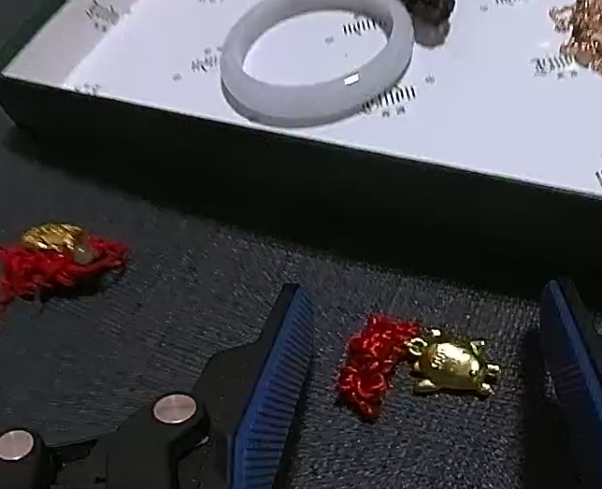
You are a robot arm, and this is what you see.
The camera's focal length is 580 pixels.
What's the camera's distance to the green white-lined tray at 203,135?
It's about 14.4 cm away.
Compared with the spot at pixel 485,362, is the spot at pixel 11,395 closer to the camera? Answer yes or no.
No
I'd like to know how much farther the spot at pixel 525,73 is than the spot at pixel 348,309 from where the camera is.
2.5 cm, approximately.
